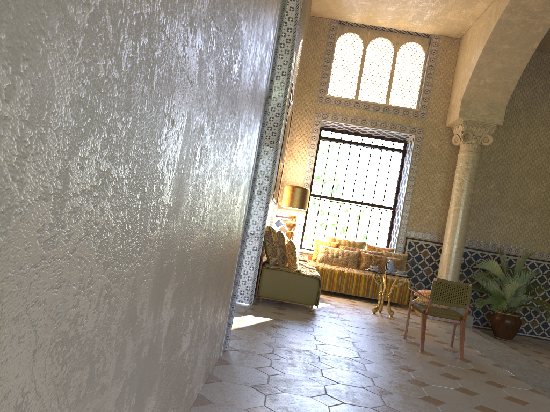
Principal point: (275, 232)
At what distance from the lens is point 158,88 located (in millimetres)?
1770

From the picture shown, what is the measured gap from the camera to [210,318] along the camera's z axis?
4179mm

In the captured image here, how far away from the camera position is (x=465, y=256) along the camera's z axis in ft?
46.1

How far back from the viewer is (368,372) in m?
5.89

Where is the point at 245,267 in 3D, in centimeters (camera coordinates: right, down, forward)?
(-57, 69, 928)

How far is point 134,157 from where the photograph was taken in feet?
5.39

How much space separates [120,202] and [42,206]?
19.0 inches

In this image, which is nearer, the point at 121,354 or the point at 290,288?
the point at 121,354

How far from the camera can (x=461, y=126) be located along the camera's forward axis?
13.1 meters

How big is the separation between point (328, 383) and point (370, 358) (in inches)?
63.9

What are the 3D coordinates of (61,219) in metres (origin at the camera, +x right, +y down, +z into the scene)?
(-0.54, -0.03, 1.21)

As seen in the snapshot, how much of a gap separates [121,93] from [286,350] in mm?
5254

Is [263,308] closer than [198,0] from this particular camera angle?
No

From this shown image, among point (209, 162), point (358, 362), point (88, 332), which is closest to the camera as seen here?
point (88, 332)

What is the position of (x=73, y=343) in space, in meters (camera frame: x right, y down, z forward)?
(-0.60, 0.33, 1.41)

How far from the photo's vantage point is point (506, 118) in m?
14.0

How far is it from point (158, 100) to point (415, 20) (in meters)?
13.5

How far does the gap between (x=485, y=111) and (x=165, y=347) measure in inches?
500

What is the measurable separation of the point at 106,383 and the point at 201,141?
1.40m

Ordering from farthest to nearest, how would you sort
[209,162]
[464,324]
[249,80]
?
[464,324], [249,80], [209,162]

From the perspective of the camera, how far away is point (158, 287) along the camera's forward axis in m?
2.25

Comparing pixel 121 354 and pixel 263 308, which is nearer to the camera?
pixel 121 354

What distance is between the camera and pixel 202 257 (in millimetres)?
3282
